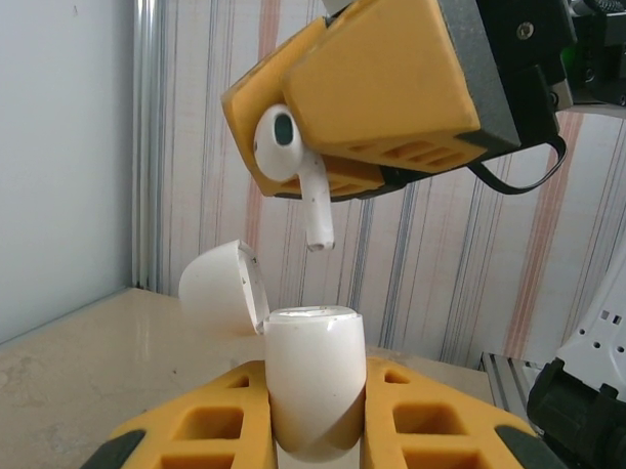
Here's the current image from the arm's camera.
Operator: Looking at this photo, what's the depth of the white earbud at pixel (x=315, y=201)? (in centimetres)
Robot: About 8.8 cm.
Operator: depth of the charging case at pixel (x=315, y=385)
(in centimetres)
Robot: It's 7.0 cm away.
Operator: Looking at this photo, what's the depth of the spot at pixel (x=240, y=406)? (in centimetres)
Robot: Looks like 6.8 cm.
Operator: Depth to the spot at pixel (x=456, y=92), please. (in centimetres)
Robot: It's about 8.3 cm away.
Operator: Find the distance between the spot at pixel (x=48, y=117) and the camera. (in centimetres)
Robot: I'd say 68.7 cm.
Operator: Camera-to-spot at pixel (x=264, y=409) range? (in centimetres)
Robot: I'd estimate 6.7 cm.
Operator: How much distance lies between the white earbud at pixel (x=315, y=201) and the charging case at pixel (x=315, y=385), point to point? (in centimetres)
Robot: Somewhere around 3.8 cm.
